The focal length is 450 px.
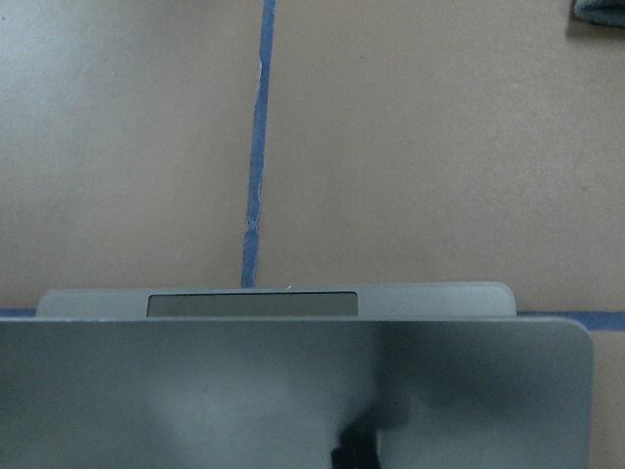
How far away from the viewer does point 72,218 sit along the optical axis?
33.9 cm

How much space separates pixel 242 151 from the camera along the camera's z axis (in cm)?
32.4

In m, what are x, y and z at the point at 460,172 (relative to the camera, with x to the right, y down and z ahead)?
(0.091, -0.038, 0.281)

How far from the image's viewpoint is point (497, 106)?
29.0cm

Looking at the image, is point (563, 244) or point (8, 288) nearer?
point (563, 244)

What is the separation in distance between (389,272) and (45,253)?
253mm

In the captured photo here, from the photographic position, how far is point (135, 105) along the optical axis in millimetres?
362

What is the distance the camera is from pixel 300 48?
342 millimetres

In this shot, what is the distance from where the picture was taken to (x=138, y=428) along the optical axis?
19.3 cm

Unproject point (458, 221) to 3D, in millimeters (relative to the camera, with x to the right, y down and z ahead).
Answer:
(87, -7, 272)

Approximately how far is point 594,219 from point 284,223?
18.3 cm

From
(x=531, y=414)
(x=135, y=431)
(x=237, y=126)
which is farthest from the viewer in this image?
(x=237, y=126)

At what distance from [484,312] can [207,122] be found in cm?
23.3

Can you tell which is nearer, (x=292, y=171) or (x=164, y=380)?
(x=164, y=380)

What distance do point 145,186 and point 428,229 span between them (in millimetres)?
206

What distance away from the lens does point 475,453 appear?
17.3cm

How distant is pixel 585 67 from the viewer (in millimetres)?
285

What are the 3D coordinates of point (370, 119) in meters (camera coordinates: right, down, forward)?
(0.039, -0.077, 0.308)

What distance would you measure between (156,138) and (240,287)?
142mm

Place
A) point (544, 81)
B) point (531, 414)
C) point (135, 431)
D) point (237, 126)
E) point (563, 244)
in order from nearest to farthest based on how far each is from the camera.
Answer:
point (531, 414) → point (135, 431) → point (563, 244) → point (544, 81) → point (237, 126)

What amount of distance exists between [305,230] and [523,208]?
13.2 cm

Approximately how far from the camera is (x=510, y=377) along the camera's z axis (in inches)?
6.93

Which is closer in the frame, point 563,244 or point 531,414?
point 531,414
